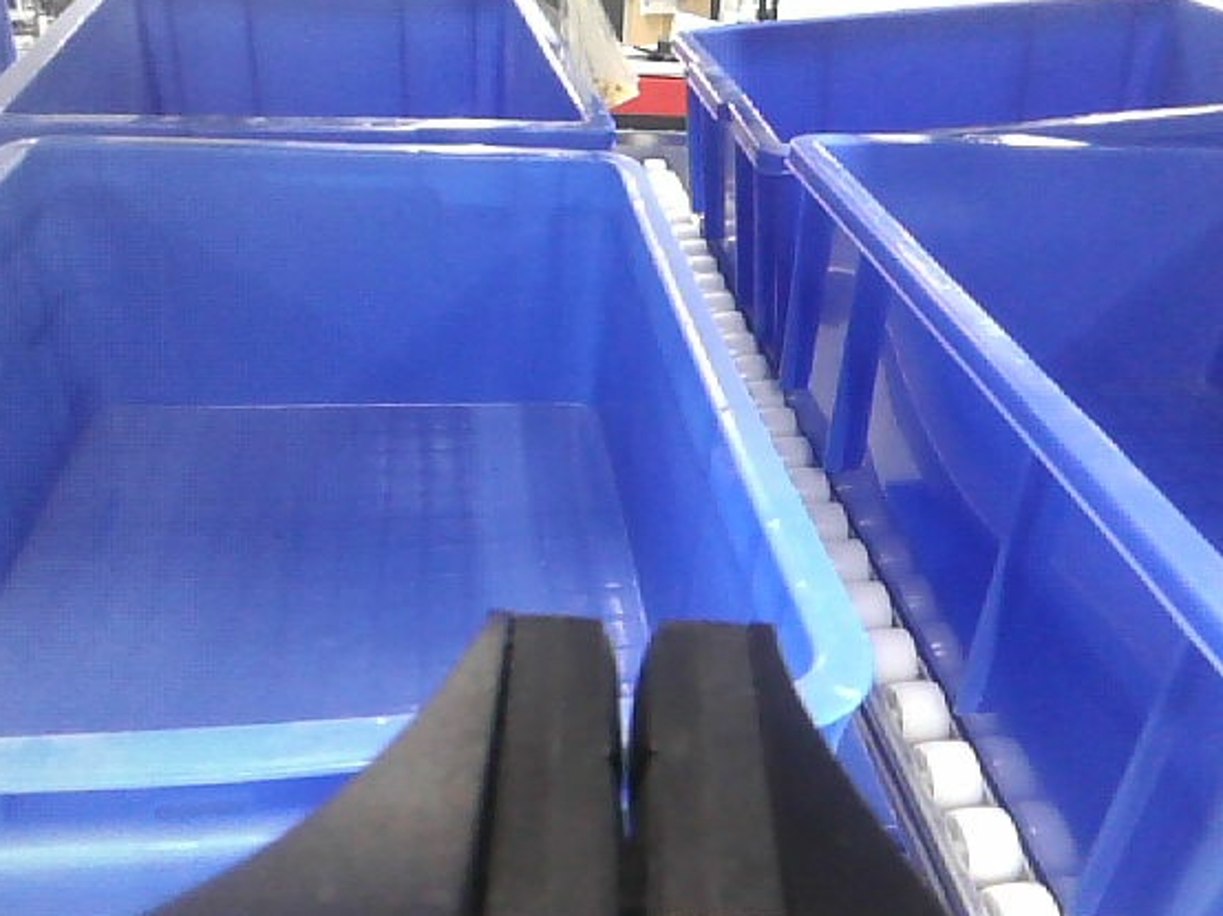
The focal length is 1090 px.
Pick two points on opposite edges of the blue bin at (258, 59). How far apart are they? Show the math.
True size ≈ 33.0 cm
Endpoints: (20, 60), (561, 58)
Size in pixels = √((561 − 20)² + (60 − 58)²) = 541 px
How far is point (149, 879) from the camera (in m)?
0.235
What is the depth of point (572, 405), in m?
0.648
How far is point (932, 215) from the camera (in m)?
0.659
